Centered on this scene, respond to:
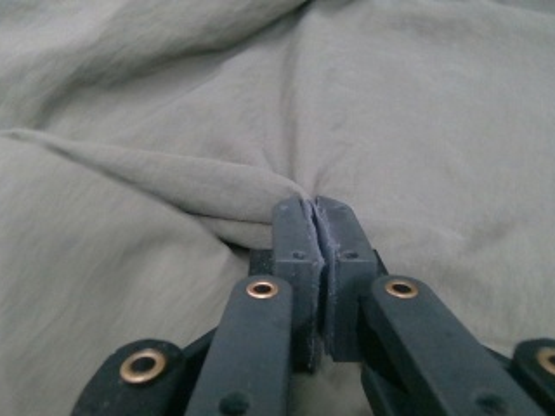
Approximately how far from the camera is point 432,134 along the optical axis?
163 millimetres

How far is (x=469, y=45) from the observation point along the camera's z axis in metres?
0.189

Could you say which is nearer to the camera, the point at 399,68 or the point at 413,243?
the point at 413,243

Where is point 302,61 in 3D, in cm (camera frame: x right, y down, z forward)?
(1.2, -6.9, 17.8)

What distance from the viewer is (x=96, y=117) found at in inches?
6.44

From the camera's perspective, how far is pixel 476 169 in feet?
0.486

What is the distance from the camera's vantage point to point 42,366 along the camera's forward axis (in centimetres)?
9.0

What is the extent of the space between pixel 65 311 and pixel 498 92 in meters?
0.194

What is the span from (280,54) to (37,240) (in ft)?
0.446

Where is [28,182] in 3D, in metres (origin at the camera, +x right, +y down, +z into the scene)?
(-0.083, -0.008, 0.122)

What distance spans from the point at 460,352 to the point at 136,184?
0.113 metres

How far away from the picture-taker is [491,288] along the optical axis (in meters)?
0.111

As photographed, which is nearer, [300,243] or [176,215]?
[300,243]

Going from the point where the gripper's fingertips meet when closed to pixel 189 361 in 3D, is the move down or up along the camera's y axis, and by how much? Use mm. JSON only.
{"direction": "down", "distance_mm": 19}

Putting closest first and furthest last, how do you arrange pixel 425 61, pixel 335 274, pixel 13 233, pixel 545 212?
pixel 335 274, pixel 13 233, pixel 545 212, pixel 425 61

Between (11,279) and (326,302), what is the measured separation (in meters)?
0.083

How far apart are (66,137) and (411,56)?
0.541 ft

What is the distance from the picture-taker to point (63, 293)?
0.097 meters

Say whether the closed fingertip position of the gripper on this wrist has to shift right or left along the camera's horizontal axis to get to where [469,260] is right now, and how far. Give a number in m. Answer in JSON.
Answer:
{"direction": "right", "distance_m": 0.051}

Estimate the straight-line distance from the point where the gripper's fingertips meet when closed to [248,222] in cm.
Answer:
2.3

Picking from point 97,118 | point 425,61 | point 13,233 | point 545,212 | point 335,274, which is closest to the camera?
point 335,274

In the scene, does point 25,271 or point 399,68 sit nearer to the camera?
point 25,271

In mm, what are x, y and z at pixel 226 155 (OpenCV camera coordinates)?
(-20, -21, 149)

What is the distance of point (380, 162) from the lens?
14.8 centimetres

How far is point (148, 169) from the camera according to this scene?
132 mm

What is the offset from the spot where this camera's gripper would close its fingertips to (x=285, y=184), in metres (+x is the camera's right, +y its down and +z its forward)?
(-0.005, -0.015, 0.014)

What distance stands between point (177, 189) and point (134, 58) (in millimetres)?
81
